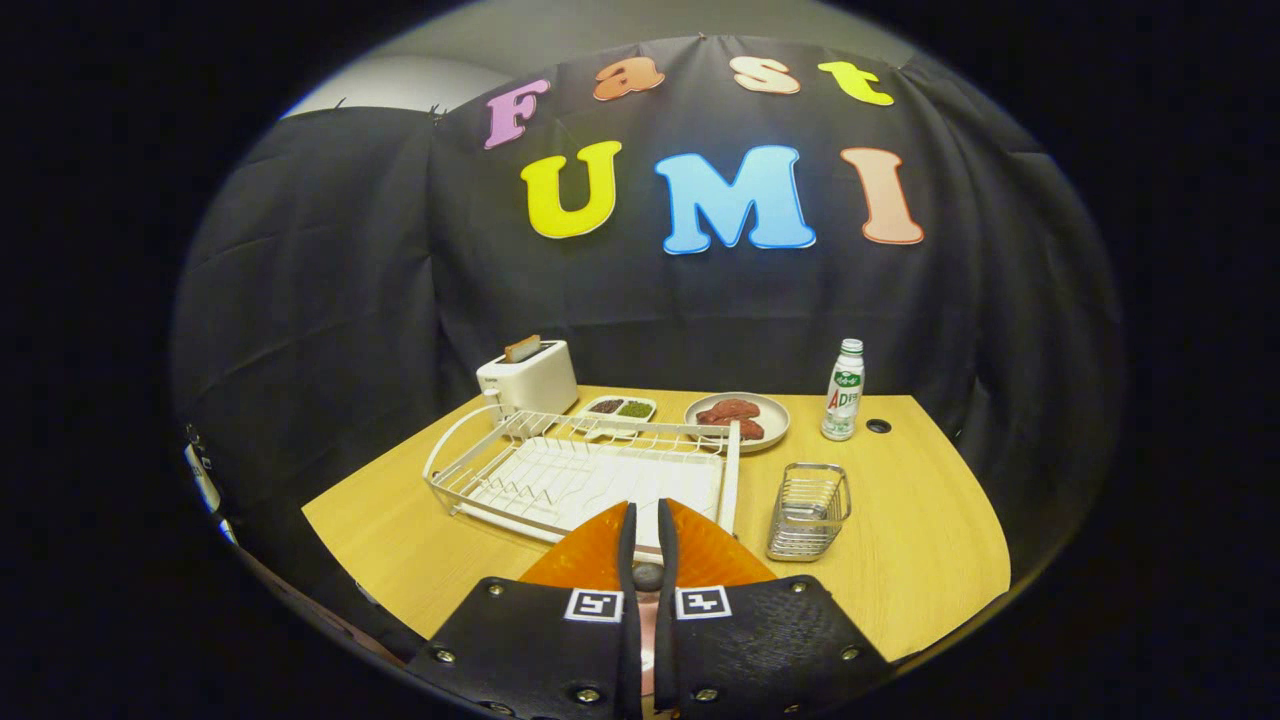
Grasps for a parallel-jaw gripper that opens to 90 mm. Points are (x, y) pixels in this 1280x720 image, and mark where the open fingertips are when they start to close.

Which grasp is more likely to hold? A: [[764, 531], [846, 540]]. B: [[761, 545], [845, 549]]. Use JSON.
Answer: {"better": "A", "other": "misses"}

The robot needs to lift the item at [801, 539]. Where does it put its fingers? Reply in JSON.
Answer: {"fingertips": [[769, 514], [844, 523]]}

